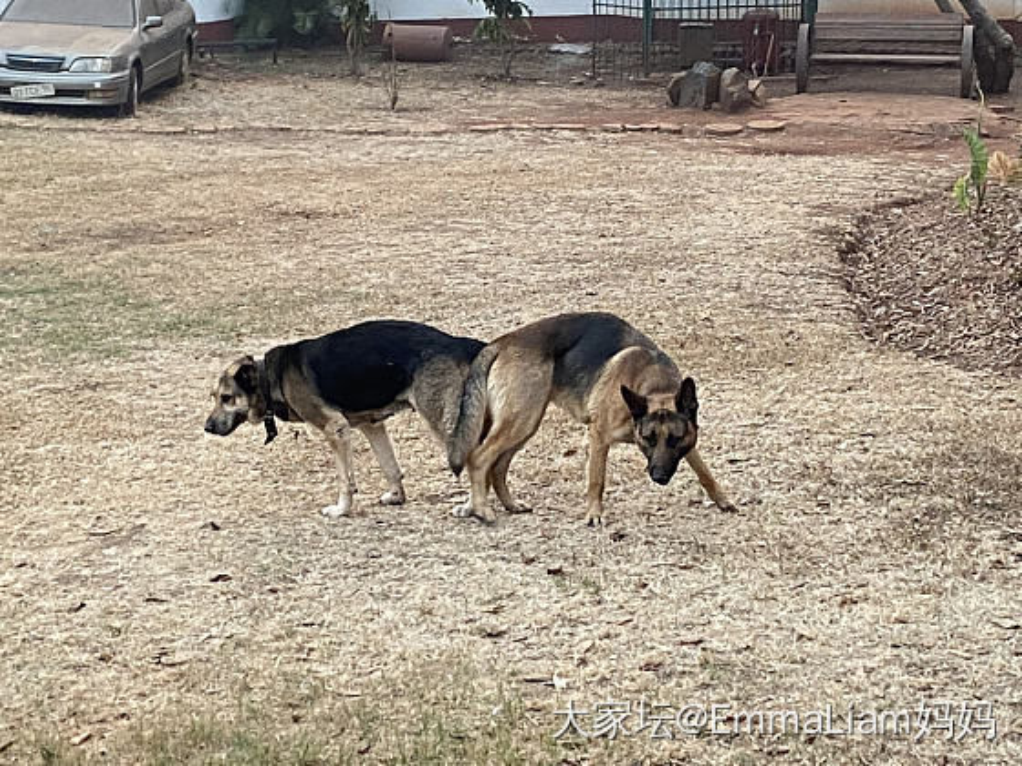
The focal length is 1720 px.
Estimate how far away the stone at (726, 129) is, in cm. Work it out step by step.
Opposite edges: (704, 129), (743, 129)
Actual size ≈ 40.4 cm
Size in the image = 743 - 704 = 39 px
Distance = focal length * actual size / size in the image = 1720 * 40.4 / 39 = 1781.7 cm
